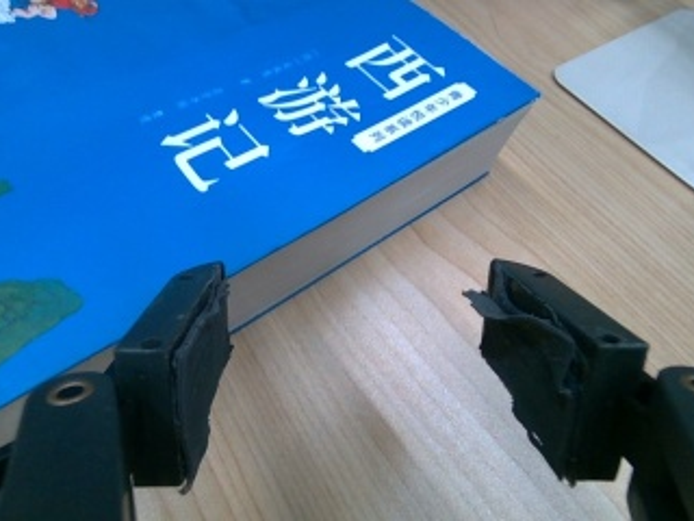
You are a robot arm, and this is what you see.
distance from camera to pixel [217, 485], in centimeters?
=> That's 11.3cm.
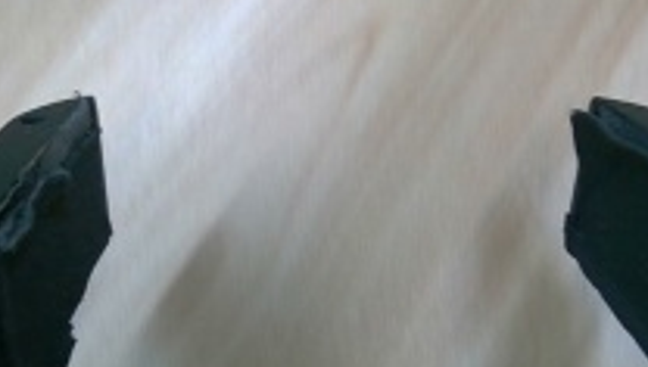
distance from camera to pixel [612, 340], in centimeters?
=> That's 10.7cm.
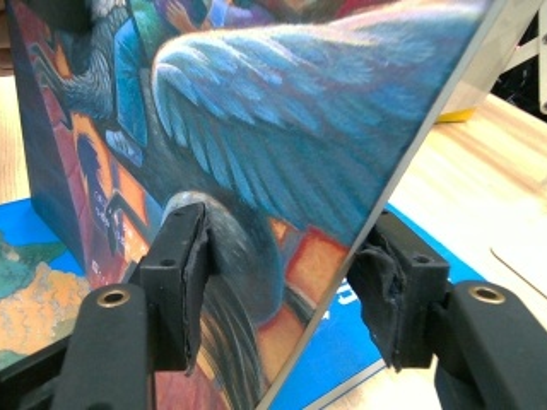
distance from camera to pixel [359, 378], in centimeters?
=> That's 18.8cm.
